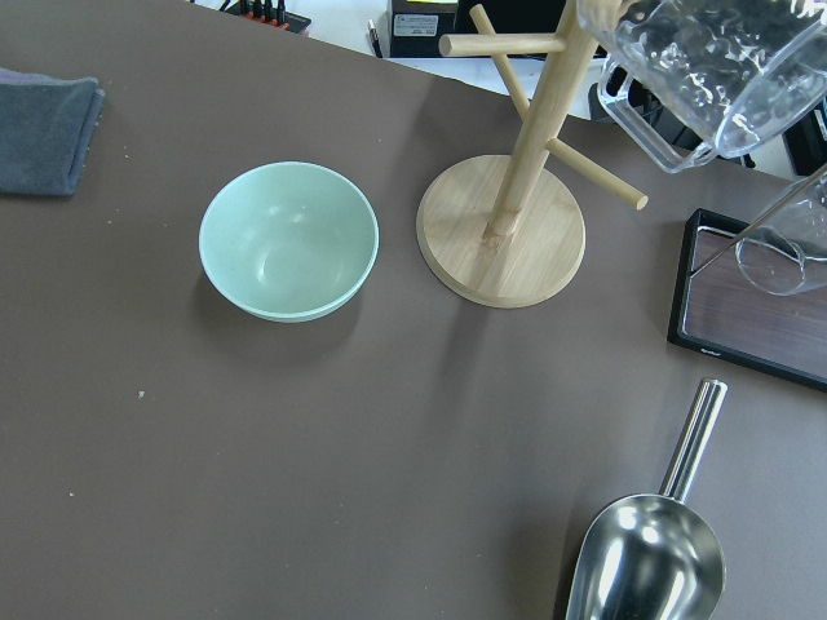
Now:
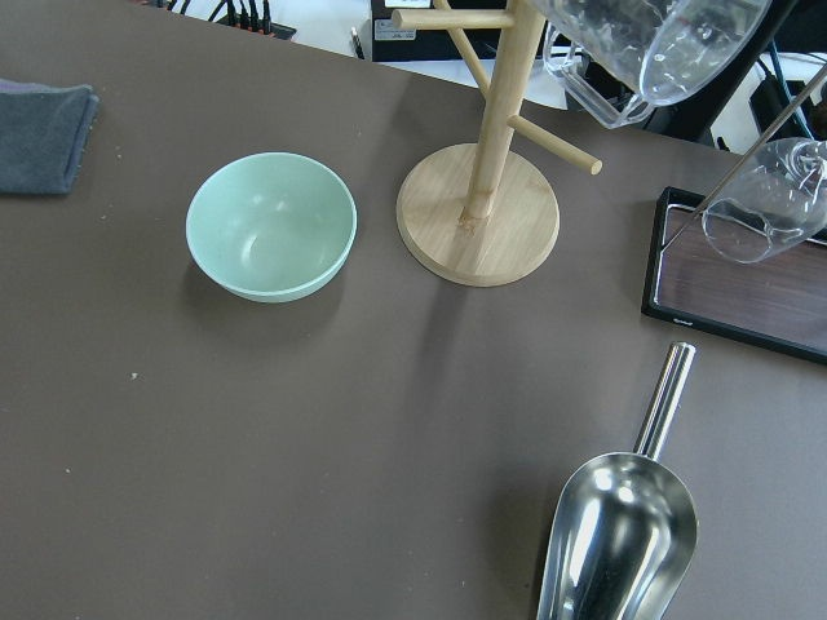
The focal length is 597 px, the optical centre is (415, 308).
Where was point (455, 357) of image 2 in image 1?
[475, 382]
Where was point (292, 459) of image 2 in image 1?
[306, 486]
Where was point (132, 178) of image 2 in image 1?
[140, 181]
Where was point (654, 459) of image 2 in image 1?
[682, 501]
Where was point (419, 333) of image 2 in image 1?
[438, 356]
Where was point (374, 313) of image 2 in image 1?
[392, 333]
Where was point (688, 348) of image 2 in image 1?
[719, 385]
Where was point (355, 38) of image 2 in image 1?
[373, 31]
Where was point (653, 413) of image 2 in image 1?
[681, 453]
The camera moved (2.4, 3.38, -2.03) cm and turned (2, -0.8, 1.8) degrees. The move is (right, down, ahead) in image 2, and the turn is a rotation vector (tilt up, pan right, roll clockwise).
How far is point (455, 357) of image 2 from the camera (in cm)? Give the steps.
Same point in image 1: (475, 382)
Lens distortion: small
With the camera's turn undone = (475, 382) rotated by (-2, 0.8, -1.8) degrees = (486, 401)
Parallax in y = 401 - 357 = 44 px
Pixels from centre = 401 - 308 = 93 px
Depth = (focal length × move down - pixels from centre × move ahead) / parallax = (597 × 3.38 - 93 × (-2.03)) / 44 = (2017.86 - (-188.79)) / 44 = 2206.65 / 44 = 50.2 cm
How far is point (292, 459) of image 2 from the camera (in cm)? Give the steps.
Same point in image 1: (306, 486)
Lens distortion: small
With the camera's turn undone = (306, 486) rotated by (-2, 0.8, -1.8) degrees = (319, 512)
Parallax in y = 512 - 459 = 53 px
Pixels from centre = 512 - 308 = 204 px
Depth = (focal length × move down - pixels from centre × move ahead) / parallax = (597 × 3.38 - 204 × (-2.03)) / 53 = (2017.86 - (-414.12)) / 53 = 2431.98 / 53 = 45.9 cm
